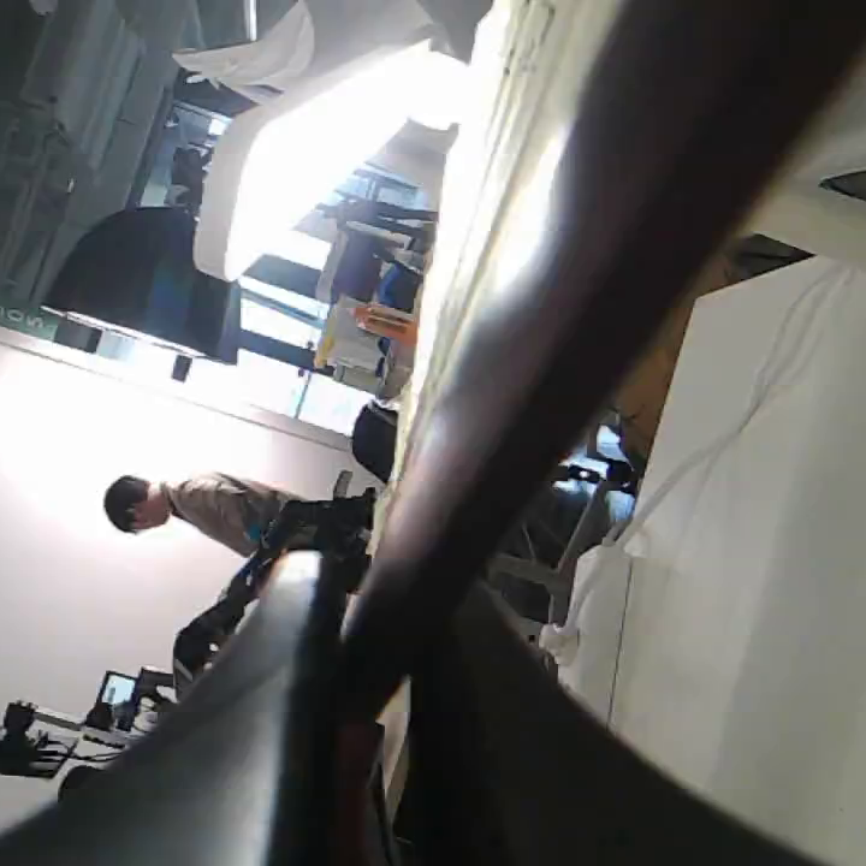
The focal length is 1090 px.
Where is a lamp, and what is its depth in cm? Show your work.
Location: (132, 290)
Endpoints: (72, 249), (238, 297)
Span in pixels = sqrt((238 - 72)^2 + (297 - 249)^2) = 173 px
True span ≈ 63.5 cm
Distance from the camera = focal length * true span / span in pixels = 1090 * 63.5 / 173 = 400.1 cm
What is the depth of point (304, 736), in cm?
7.8
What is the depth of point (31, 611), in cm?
418.5
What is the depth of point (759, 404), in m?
0.797
